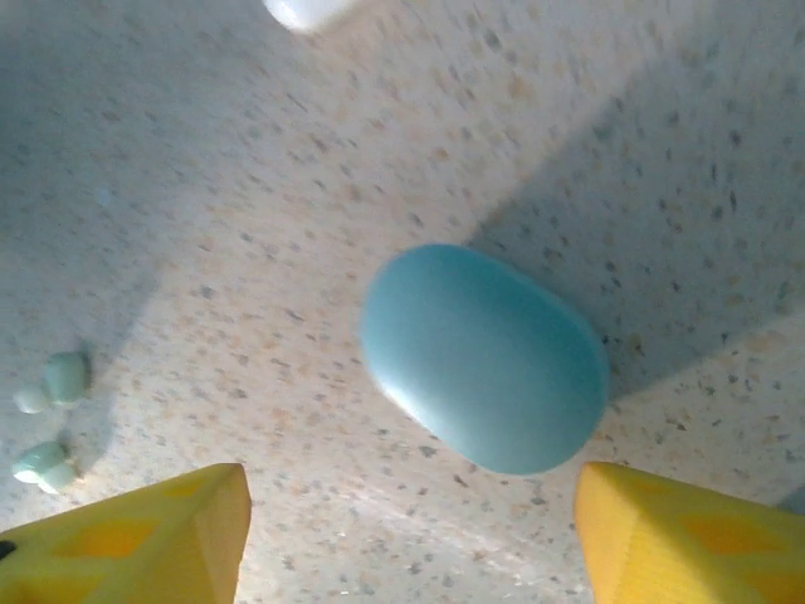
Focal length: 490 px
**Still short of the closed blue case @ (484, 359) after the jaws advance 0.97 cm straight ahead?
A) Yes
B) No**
A

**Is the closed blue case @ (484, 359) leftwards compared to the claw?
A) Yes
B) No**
B

